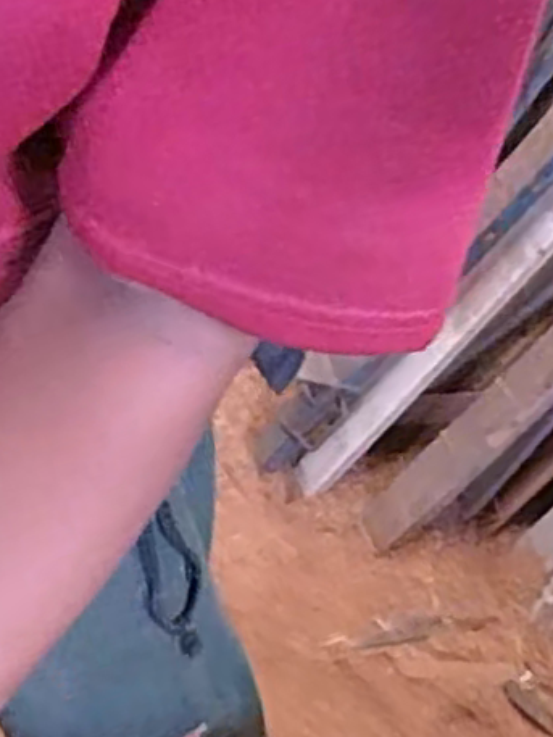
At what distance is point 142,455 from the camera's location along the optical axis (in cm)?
31.1

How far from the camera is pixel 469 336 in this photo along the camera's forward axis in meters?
1.402

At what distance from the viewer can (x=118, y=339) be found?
306 millimetres

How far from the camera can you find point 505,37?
8.37 inches

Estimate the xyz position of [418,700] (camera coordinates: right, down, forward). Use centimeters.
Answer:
(18.5, 43.0, 133.2)

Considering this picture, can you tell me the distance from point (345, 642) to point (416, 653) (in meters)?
0.097

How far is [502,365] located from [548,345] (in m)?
0.072

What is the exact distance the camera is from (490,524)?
1486mm

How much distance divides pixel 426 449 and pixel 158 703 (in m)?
0.843

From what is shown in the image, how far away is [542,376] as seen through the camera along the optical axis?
51.85 inches

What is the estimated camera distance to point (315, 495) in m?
1.526

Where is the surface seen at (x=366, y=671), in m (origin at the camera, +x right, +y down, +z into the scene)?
(0.121, 0.402, 1.372)

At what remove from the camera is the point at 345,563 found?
147.7 centimetres

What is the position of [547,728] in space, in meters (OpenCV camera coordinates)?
(0.340, 0.451, 1.274)

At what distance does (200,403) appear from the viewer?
31.1 centimetres

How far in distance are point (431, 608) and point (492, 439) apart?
0.250 m

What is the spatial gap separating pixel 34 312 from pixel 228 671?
1.359 feet

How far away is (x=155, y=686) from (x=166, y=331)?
378 mm
